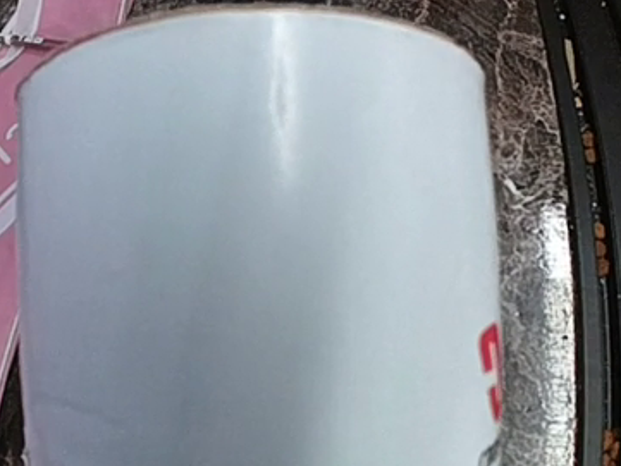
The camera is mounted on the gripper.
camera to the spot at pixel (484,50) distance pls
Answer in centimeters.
28.6 cm

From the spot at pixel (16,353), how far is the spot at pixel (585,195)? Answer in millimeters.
274 mm

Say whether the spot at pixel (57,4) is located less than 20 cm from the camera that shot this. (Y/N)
N

